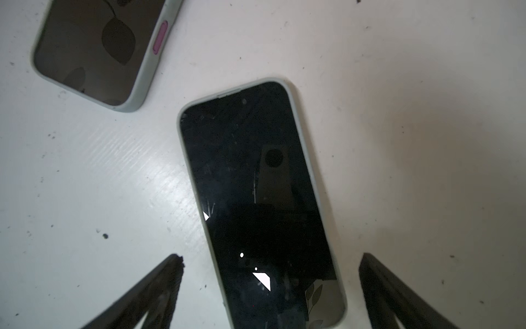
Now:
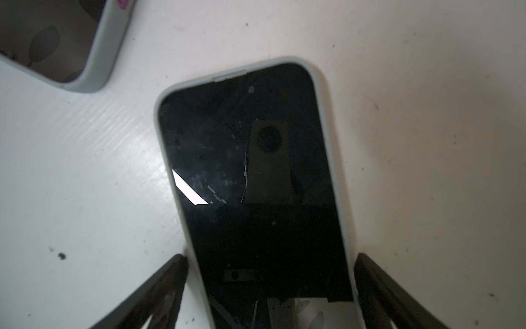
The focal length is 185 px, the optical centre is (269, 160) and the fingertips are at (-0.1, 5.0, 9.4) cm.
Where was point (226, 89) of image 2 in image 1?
[227, 102]
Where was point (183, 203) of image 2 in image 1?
[198, 191]
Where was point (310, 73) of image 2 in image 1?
[285, 88]
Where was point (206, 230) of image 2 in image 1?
[220, 221]
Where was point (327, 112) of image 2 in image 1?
[302, 116]
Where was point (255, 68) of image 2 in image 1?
[246, 87]
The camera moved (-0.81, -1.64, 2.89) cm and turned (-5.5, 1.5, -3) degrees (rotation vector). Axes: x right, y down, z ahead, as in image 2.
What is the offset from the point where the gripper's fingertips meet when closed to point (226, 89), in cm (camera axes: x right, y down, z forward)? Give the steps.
Same point in image 1: (227, 102)
Lens distortion: small, but non-square pixels can throw off triangulation
Estimated depth ≈ 8.1 cm
Right of the camera ≈ -1.9 cm
Down from the camera ≈ -2.9 cm
Offset = (right, down, depth) - fingertips = (-1.9, -2.9, 8.1) - (-0.1, 5.0, 9.4) = (-1.8, -7.9, -1.3) cm
Between the fingers? no
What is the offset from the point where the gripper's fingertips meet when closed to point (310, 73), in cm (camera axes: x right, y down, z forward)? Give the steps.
Same point in image 1: (285, 88)
Lens distortion: small
Without the rotation = (285, 88) rotated by (5.5, -1.5, 3) degrees = (285, 68)
Shift in x = 285 - 310 = -25 px
Pixels from centre = 285 - 269 = 16 px
Depth = (focal length * move right - pixels from centre * move ahead) / shift = (185 * (-0.81) - 16 * 2.89) / (-25) = (-149.85 - 46.24) / (-25) = -196.09 / (-25) = 7.8 cm
Right of the camera ≈ 1.7 cm
Down from the camera ≈ -3.5 cm
Offset = (right, down, depth) - fingertips = (1.7, -3.5, 7.8) - (-0.1, 5.0, 9.4) = (1.8, -8.5, -1.6) cm
Between the fingers? no
